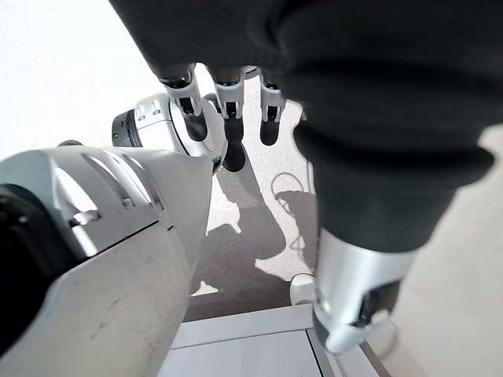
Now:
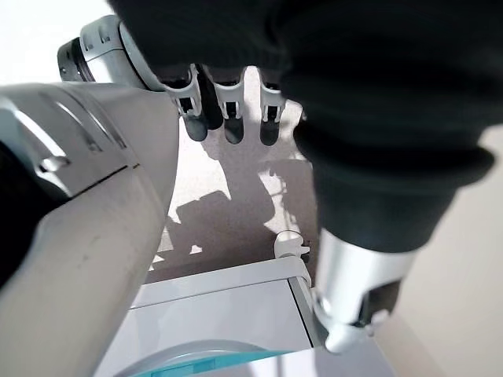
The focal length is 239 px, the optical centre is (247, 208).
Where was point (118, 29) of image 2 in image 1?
[168, 104]
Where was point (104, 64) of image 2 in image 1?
[152, 132]
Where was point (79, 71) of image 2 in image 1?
[129, 137]
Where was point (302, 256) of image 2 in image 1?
hidden
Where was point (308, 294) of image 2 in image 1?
hidden
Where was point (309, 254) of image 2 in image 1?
hidden
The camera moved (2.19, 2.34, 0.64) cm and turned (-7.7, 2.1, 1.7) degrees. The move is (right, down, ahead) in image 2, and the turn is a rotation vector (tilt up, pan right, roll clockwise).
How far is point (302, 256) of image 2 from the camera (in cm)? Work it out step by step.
In image 1: hidden, so can't triangulate
Depth by eye ≈ 73.6 cm
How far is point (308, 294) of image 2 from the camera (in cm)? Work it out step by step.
In image 1: hidden, so can't triangulate
Depth by eye ≈ 57.2 cm
